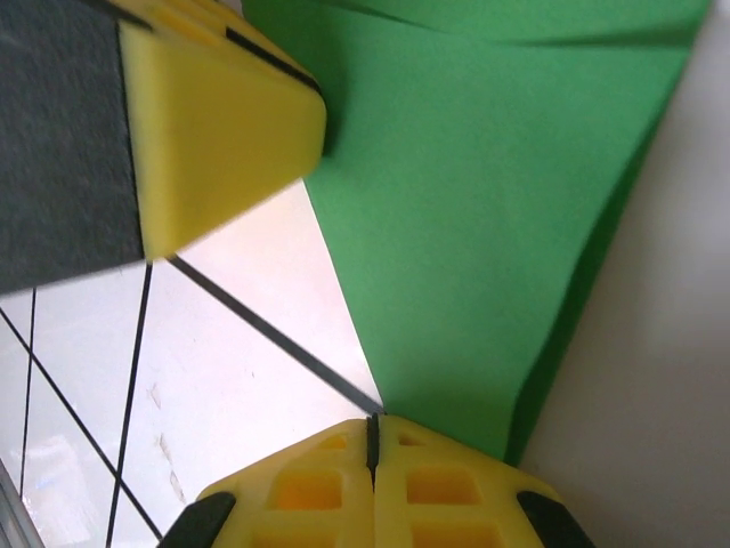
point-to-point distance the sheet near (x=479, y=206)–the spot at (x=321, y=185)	4 cm
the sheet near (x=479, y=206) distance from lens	8 cm
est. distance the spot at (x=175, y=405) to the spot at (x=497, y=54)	14 cm
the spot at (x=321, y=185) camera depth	10 cm
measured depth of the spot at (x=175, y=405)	15 cm
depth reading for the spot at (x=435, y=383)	9 cm
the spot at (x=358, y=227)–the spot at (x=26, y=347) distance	23 cm
